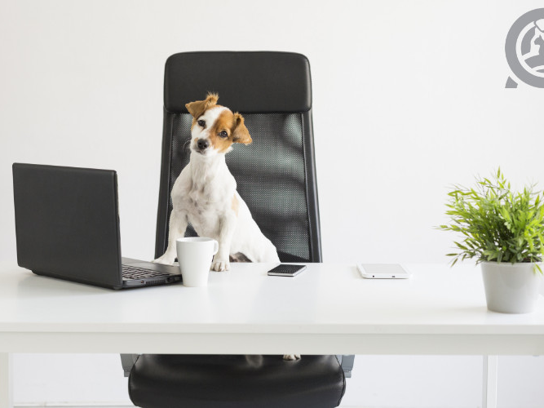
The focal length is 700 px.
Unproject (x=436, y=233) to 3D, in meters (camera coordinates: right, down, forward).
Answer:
(0.58, 0.11, 2.50)

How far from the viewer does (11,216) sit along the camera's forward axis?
2.44m

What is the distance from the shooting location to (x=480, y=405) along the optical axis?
2.57 meters

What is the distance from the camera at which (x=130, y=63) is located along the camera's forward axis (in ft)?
7.88

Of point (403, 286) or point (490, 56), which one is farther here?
point (490, 56)

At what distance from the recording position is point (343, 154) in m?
2.46

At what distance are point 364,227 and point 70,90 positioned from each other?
114cm

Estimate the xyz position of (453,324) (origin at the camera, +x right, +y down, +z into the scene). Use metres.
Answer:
(0.26, 0.17, 1.02)

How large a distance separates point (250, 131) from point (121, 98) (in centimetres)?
84

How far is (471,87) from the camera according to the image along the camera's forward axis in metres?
2.46

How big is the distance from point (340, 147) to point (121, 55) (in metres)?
0.82

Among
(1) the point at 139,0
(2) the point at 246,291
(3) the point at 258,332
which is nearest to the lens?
(3) the point at 258,332

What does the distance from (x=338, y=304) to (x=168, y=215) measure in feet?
2.21

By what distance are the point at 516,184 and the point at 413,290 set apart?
4.63 feet

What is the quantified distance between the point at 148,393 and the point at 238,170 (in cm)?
63

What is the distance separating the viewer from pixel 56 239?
4.14 ft

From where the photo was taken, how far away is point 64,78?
7.87 ft

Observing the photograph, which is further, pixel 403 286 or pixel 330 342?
pixel 403 286

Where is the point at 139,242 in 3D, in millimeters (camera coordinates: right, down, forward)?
(-469, 138, 2461)

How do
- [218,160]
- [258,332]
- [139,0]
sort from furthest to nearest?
[139,0] → [218,160] → [258,332]

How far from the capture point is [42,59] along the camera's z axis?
2.39m

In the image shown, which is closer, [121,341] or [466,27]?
[121,341]

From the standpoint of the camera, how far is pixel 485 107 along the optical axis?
8.08 feet
